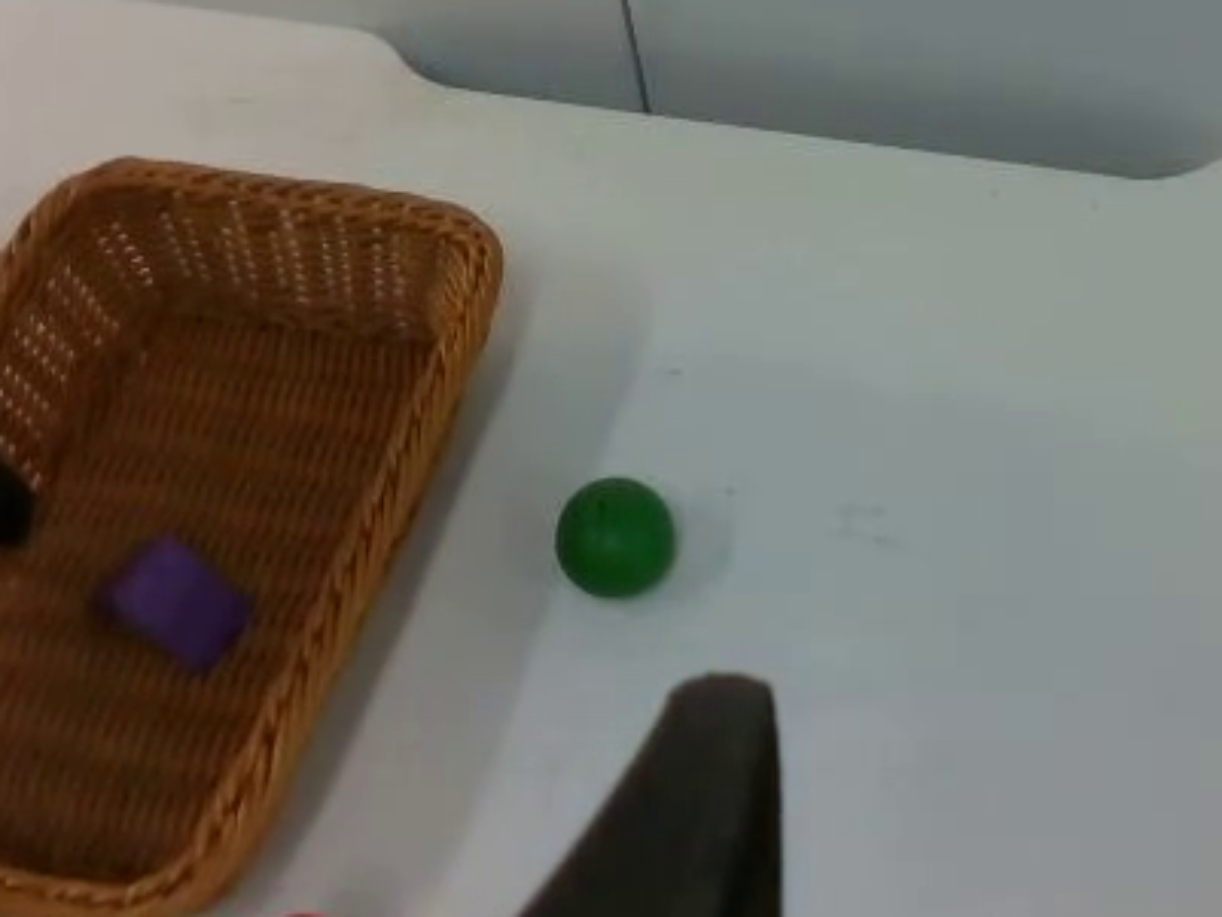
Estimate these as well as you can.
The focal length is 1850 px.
Query: Rotate the picture so its left edge becomes the top. Is the green ball now above or below the purple block at x=166, y=595? Format: JSON
Result: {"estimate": "below"}
Query: A lid slides in horizontally and hides the purple block at x=166, y=595 only after hiding the green ball. From which side of the image does it enter: left or right? Format: JSON
Result: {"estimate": "right"}
Query: A puck slides from the basket at x=227, y=357 horizontally toward the right border of the image. Will it go over the image's central vertical line? Format: JSON
Result: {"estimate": "yes"}
